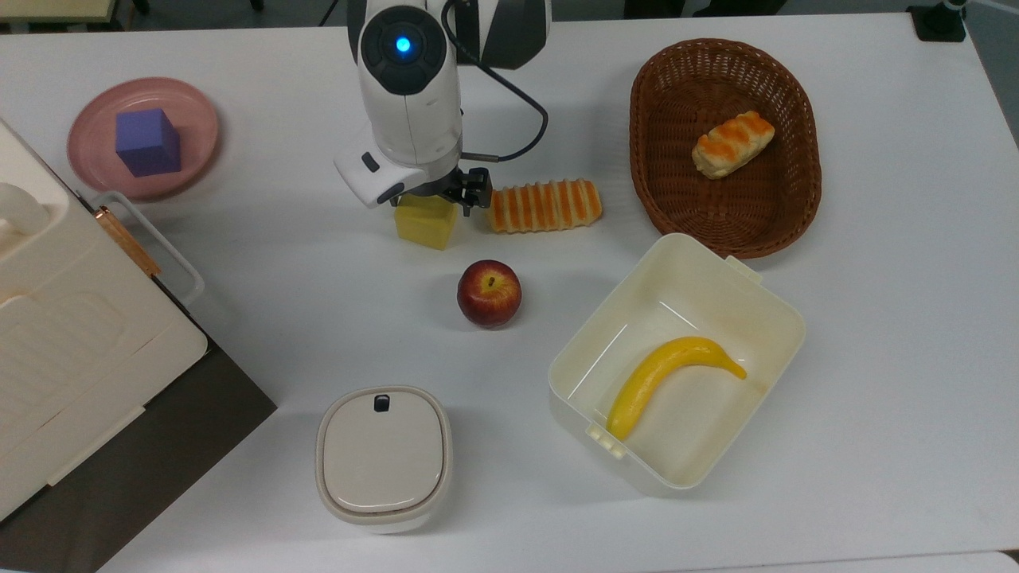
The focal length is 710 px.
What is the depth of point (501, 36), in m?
0.631
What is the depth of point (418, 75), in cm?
56.4
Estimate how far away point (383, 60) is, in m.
0.563
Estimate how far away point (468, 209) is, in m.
0.873
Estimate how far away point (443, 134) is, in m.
0.645
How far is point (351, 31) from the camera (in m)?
0.627
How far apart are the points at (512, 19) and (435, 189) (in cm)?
20.8
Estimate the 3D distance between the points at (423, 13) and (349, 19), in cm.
9.3
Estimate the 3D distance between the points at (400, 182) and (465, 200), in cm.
15.6
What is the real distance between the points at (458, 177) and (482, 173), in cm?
2.8
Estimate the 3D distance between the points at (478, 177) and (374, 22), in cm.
26.1
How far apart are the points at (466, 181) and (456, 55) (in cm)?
18.1
